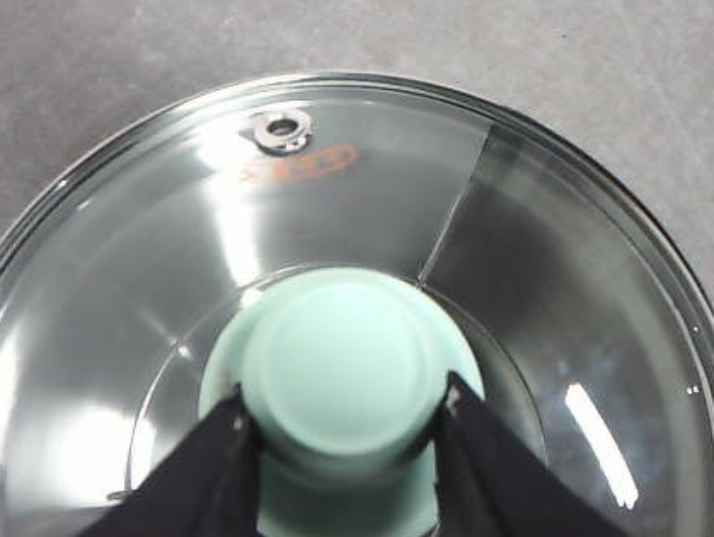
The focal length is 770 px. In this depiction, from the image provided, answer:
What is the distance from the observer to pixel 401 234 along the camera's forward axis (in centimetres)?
19.7

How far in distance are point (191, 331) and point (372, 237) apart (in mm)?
50

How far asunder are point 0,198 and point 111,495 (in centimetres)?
19.8

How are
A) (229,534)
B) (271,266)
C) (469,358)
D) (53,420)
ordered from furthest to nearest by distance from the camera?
(271,266) → (53,420) → (469,358) → (229,534)

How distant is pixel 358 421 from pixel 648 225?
0.306 feet

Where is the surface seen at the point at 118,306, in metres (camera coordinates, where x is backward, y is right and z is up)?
(-0.174, -0.054, -0.008)

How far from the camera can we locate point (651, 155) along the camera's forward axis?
0.340 metres

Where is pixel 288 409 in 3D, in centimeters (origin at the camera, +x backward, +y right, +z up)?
(-11.0, -1.0, -2.0)

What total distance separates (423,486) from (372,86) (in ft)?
0.317

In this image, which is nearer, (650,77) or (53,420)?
(53,420)

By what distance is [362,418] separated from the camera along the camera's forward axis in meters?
0.110

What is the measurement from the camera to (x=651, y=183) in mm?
335

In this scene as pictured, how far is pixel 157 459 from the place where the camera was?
0.583 ft

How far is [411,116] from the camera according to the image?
0.595 ft

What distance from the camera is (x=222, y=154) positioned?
0.578 feet

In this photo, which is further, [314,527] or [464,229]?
[464,229]

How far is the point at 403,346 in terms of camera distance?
0.114 meters

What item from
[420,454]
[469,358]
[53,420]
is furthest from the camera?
[53,420]

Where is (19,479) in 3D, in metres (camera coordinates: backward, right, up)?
(-0.156, -0.067, -0.042)

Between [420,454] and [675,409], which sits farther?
[675,409]

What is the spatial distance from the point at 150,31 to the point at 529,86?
0.176 m

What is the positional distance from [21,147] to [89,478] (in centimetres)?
20.9

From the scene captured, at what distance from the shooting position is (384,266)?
0.662 feet
